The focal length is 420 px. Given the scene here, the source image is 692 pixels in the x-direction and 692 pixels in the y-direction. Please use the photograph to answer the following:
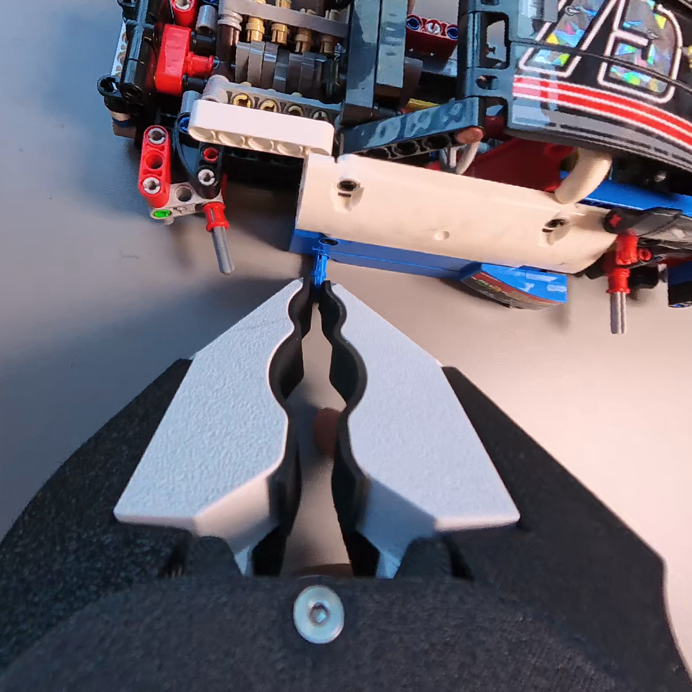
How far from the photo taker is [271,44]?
4.89 inches

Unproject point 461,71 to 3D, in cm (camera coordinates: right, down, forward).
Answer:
(2.8, -6.9, 10.2)

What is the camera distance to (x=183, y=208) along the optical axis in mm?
124

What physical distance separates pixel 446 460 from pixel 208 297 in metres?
0.10

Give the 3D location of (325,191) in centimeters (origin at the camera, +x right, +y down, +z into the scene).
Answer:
(-0.6, -4.4, 11.6)

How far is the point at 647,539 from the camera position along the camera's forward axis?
6.88 inches

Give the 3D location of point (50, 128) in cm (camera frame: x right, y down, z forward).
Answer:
(-10.5, -7.8, 13.8)

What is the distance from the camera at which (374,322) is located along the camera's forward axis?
0.11 metres

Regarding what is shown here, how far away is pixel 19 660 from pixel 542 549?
0.07m

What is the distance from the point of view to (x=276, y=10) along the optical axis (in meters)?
0.12

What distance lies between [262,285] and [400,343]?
0.07 metres

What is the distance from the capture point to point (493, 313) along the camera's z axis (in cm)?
17.0

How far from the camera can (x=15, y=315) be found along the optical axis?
0.13 metres

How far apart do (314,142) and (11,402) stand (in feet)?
0.40

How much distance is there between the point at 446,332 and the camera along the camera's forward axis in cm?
16.5

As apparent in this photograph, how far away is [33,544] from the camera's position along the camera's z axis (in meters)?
0.06
